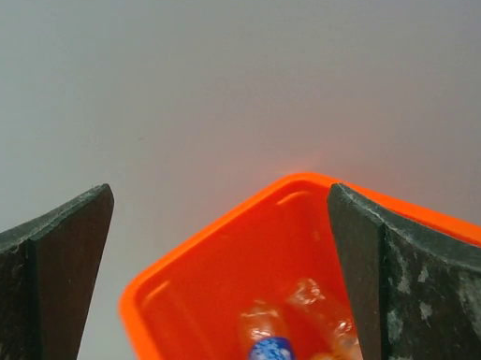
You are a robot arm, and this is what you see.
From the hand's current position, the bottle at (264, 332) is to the right.
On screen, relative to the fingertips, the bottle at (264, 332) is lower.
